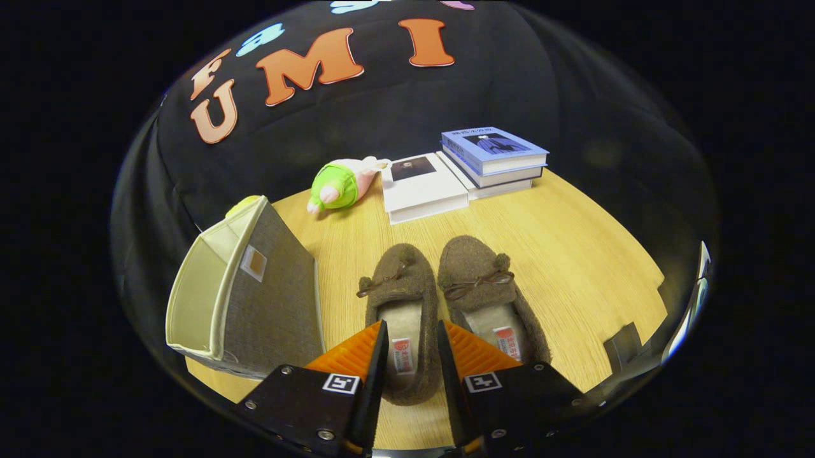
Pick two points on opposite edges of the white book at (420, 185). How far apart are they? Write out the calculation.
True size ≈ 15.6 cm
Opposite edges: (383, 195), (456, 177)
Size in pixels = √((456 − 383)² + (195 − 177)²) = 75 px
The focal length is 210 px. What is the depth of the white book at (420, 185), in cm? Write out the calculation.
Distance from the camera = focal length × true size ÷ size in pixels = 210 × 15.6 ÷ 75 = 43.7 cm
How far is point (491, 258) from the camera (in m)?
0.214
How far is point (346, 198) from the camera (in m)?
0.420
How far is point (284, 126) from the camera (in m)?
0.523
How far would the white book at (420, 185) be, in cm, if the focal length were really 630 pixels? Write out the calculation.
Distance from the camera = focal length × true size ÷ size in pixels = 630 × 15.6 ÷ 75 = 131.0 cm
